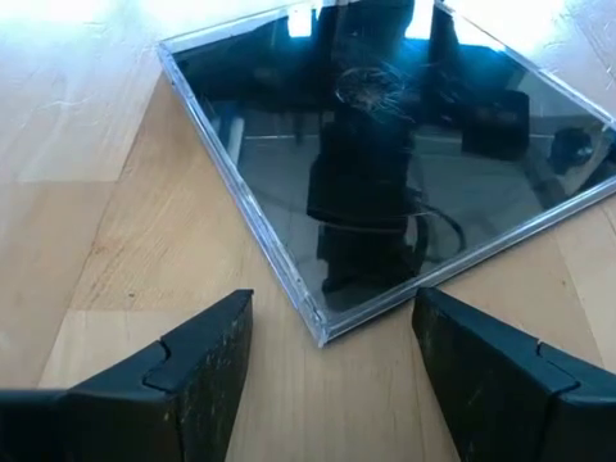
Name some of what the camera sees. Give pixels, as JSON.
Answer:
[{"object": "case", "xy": [401, 154]}]

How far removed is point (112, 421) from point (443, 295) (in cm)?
8.0

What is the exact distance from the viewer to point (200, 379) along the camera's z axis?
0.061 metres

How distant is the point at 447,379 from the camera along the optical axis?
8.8 cm

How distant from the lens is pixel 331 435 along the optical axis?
84 mm

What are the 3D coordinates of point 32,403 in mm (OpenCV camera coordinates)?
(-24, 15, 35)

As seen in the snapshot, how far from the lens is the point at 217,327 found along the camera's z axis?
0.254ft

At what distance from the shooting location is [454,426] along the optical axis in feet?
0.276

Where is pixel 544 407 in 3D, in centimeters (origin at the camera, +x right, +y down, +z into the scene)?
(3.3, 2.4, 5.7)

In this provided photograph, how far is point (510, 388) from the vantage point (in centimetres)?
6.5

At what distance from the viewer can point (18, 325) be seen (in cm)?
9.7

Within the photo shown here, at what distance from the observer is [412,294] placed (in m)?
0.111

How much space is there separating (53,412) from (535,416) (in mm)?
60
